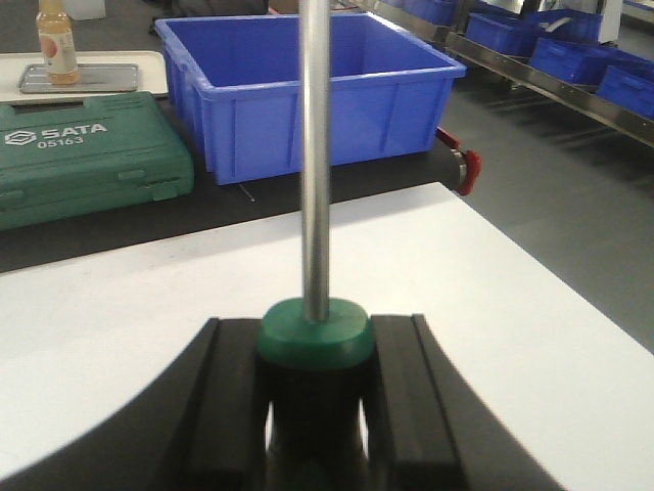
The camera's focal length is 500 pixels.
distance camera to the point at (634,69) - 2.624 m.
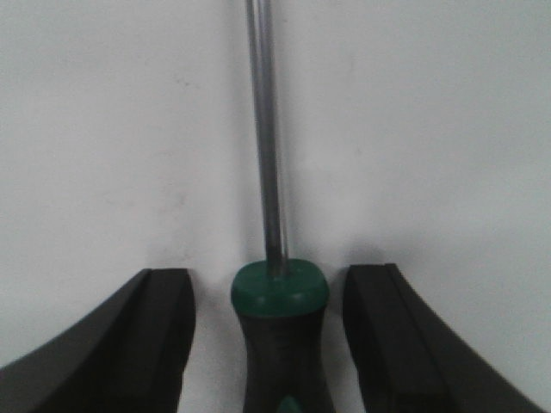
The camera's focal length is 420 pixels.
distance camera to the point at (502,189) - 0.124 m.
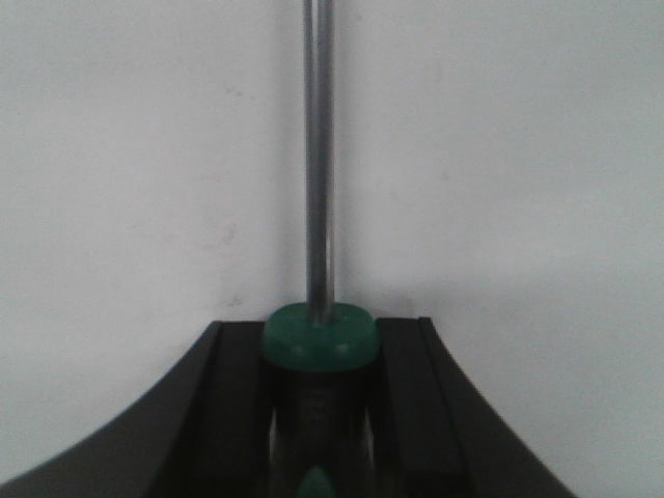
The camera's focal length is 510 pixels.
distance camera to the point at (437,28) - 0.112 m.
